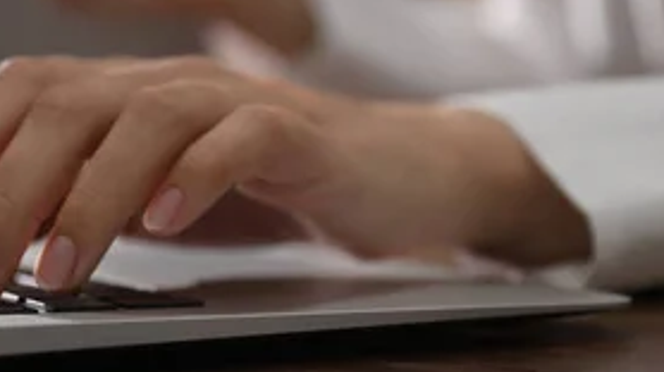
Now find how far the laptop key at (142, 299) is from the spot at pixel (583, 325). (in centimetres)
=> 10.3 centimetres
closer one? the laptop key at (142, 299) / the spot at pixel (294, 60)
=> the laptop key at (142, 299)
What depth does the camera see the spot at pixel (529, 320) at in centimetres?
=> 61.8 centimetres
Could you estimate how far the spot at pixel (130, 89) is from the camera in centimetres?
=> 61.4 centimetres
